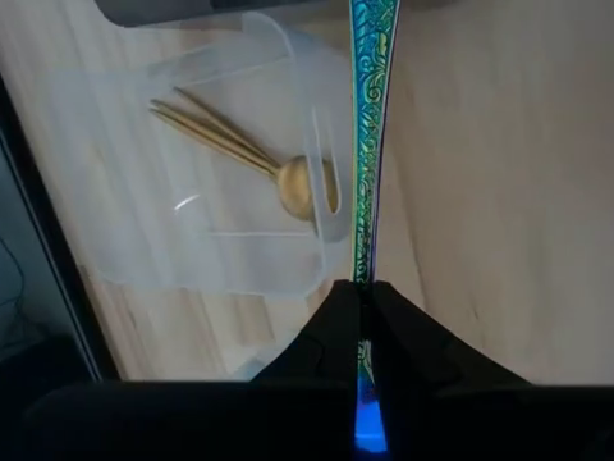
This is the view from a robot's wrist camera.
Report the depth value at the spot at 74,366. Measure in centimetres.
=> 48.3 cm
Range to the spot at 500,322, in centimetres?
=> 24.1 cm
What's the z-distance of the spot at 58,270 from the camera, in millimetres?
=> 459 mm
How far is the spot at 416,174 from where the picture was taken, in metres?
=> 0.243 m
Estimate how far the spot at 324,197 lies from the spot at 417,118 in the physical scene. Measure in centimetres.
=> 7.2 cm
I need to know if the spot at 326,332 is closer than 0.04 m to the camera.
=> No
